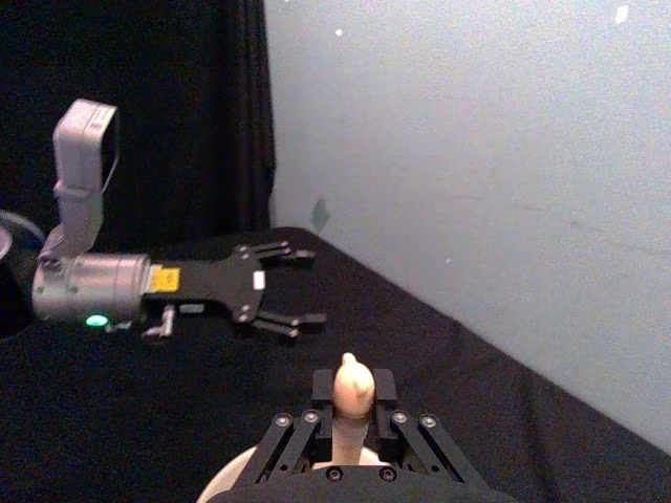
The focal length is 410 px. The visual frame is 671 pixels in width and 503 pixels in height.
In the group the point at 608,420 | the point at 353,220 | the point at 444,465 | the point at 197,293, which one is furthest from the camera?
the point at 353,220

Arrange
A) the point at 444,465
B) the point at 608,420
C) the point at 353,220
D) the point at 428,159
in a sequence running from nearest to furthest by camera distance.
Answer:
the point at 444,465
the point at 608,420
the point at 428,159
the point at 353,220

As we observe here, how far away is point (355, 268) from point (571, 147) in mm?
385

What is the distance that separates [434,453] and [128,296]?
0.886 ft

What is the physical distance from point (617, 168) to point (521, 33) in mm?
167

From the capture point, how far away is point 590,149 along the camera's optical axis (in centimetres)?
37.8

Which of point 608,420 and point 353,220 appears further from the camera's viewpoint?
point 353,220

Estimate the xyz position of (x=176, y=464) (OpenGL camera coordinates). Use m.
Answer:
(-0.126, -0.171, -0.329)

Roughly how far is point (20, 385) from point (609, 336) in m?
0.570

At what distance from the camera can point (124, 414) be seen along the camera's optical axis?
0.374 meters

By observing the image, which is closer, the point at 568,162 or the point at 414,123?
the point at 568,162

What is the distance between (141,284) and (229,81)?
2.256 feet

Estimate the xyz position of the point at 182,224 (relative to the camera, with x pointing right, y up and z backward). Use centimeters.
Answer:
(-35.0, 6.3, -95.9)

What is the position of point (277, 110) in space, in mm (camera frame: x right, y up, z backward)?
(-121, 307, -895)

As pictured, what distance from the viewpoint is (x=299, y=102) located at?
2.646ft

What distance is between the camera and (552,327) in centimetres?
44.3

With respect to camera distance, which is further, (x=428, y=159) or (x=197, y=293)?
(x=428, y=159)

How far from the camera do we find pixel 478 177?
489 millimetres

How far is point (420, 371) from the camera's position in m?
0.456

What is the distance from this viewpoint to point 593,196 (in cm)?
38.3

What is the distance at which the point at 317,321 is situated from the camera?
1.110 ft

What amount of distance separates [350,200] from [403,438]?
613 mm

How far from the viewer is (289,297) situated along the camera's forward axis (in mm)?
607
